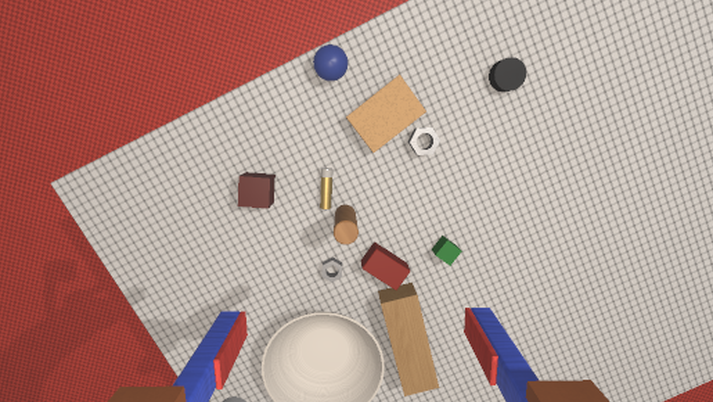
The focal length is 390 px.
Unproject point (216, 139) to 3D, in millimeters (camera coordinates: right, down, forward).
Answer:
(-171, -75, 480)

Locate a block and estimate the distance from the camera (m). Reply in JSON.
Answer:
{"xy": [385, 266], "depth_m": 0.487}

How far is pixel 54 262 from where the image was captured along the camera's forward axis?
1.45 m

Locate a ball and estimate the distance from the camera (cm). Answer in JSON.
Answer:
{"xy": [330, 63], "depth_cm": 42.9}

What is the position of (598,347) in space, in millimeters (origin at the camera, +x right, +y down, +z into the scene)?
(342, 206, 557)

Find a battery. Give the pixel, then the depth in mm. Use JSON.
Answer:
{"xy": [326, 189], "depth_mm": 483}

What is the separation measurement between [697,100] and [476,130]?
280 mm

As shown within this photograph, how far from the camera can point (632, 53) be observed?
0.48 m

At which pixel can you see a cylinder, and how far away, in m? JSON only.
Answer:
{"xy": [345, 225], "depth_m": 0.419}

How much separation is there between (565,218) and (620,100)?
6.31 inches

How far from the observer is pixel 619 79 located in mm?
484

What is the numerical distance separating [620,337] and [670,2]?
17.26 inches

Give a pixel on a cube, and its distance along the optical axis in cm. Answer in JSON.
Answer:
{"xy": [256, 190], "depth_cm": 45.8}

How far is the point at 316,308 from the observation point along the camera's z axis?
1.735 ft

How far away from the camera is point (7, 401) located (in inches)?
61.13

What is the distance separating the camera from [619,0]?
46.6 centimetres

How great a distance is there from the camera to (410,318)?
0.49m

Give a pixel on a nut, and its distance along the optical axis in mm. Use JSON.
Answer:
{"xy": [331, 275], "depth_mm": 514}

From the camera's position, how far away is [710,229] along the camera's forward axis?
52.8 cm
